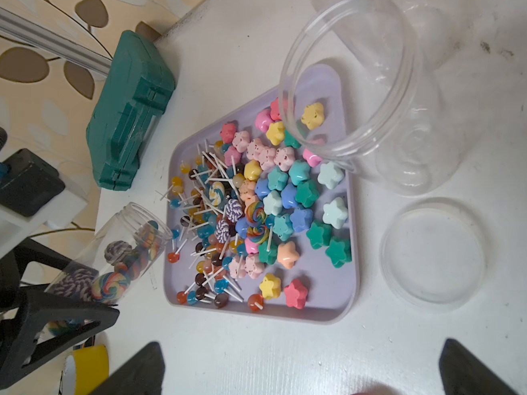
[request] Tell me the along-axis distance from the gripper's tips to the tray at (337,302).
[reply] Estimated 10.8 cm.
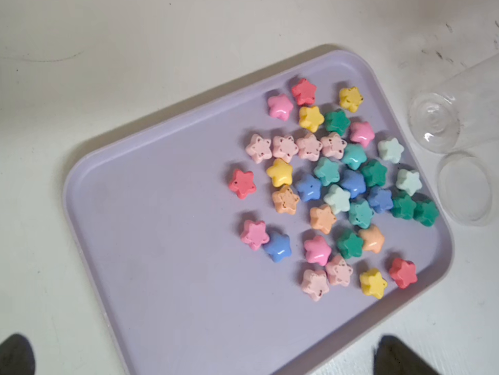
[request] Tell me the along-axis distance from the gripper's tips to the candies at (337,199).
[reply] Estimated 19.3 cm.
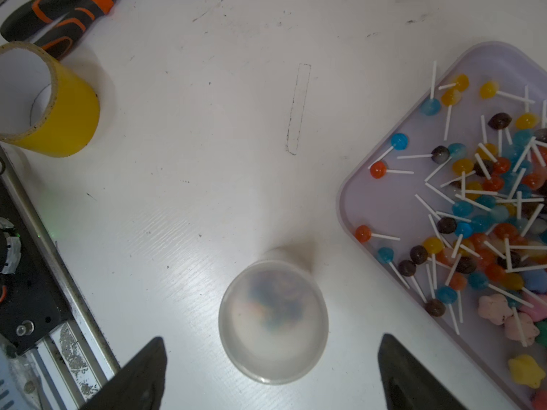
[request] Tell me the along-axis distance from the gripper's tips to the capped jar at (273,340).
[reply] Estimated 1.8 cm.
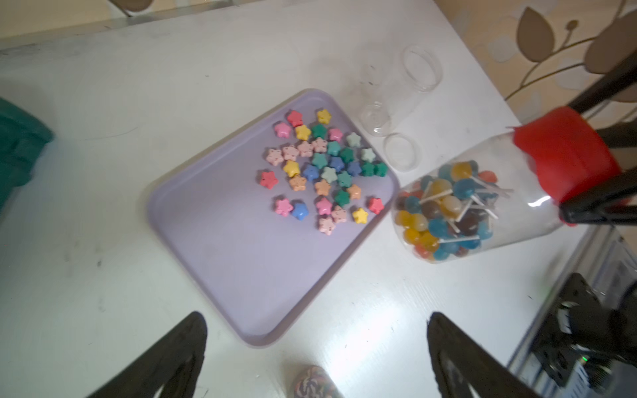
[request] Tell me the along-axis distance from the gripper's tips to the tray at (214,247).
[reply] Estimated 15.4 cm.
